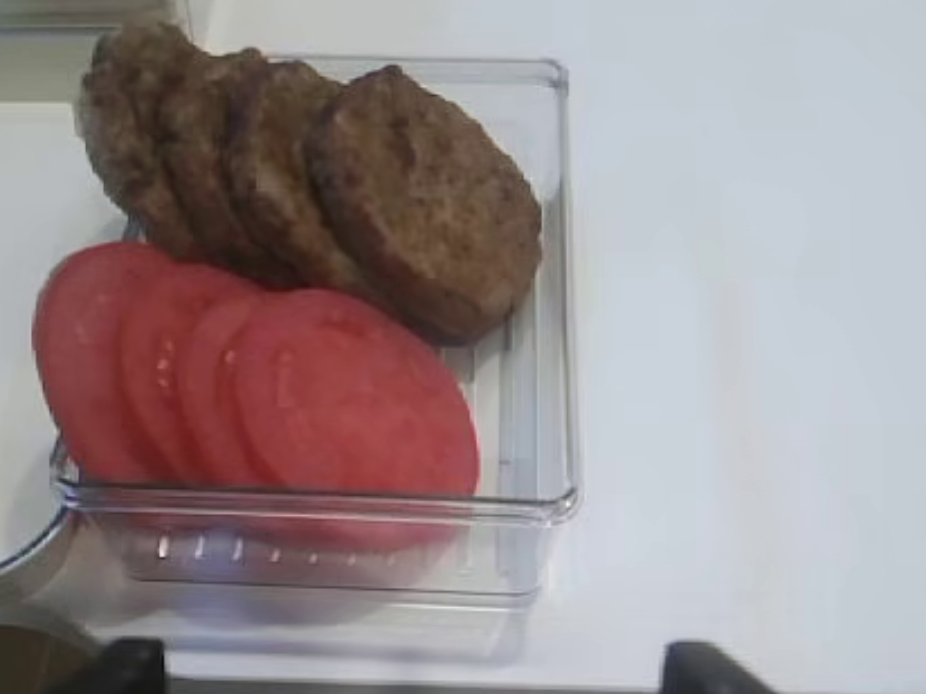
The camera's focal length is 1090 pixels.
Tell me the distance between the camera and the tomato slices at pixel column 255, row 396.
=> Around 29 cm.
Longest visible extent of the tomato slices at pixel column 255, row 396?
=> Around 12 cm.
